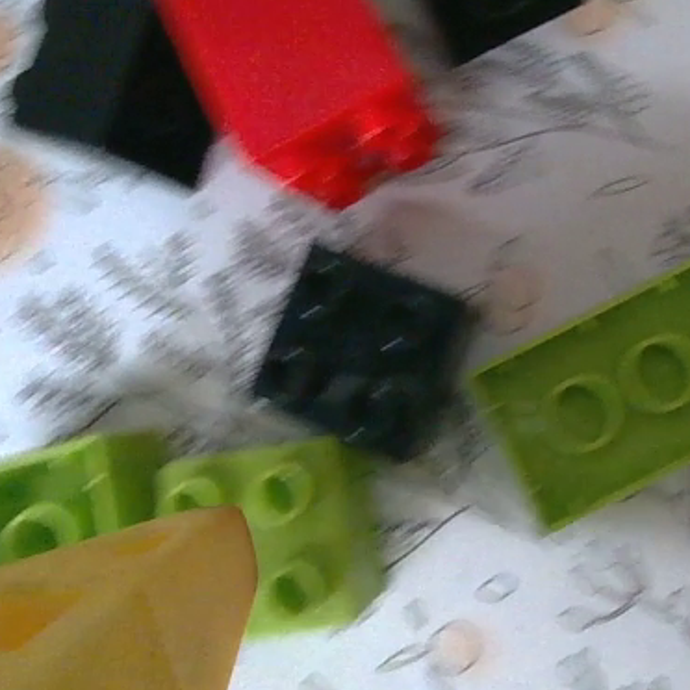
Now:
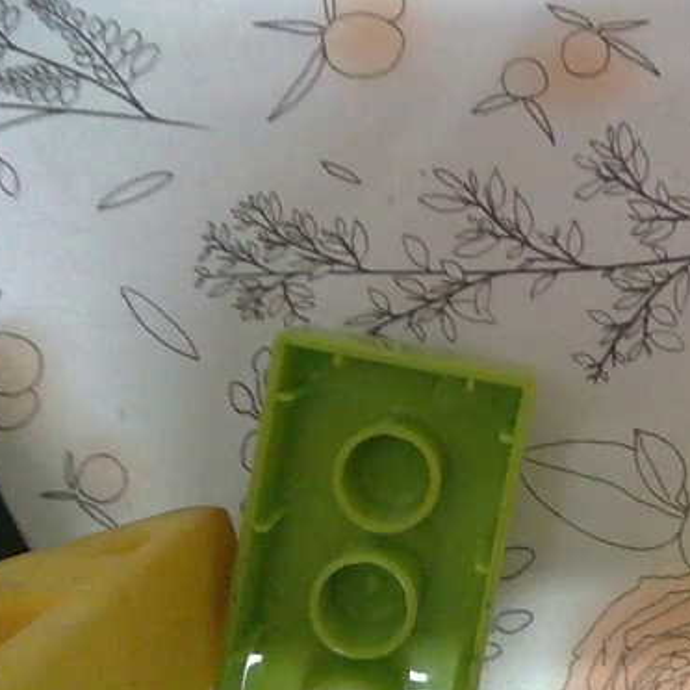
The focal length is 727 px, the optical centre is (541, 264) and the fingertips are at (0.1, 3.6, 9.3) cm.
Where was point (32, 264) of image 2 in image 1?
[544, 223]
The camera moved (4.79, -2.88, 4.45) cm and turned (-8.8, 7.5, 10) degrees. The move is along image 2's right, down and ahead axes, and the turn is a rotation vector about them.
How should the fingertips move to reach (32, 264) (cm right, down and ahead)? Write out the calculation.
In image 1: (544, 223)
Lens distortion: small
Without the rotation = (544, 223) rotated by (8.8, -7.5, -10) degrees = (430, 117)
Shift in x = 430 - 32 = 398 px
Pixels from centre = 430 - 541 = -111 px
Depth = (focal length · move right - pixels from centre · move ahead) / shift = (727 · 4.79 - (-111) · 4.45) / 398 = (3482.33 - (-493.95)) / 398 = 3976.28 / 398 = 10.0 cm
Right of the camera = (x - centre x) · depth / focal length = (32 - 541) · 10.0 / 727 = -7.0 cm
Down from the camera = (y - centre y) · depth / focal length = (264 - 264) · 10.0 / 727 = 0.0 cm
Offset = (right, down, depth) - fingertips = (-7.0, 0.0, 10.0) - (0.1, 3.6, 9.3) = (-7.1, -3.6, 0.7) cm
Would closing now pinch that exact spot? no
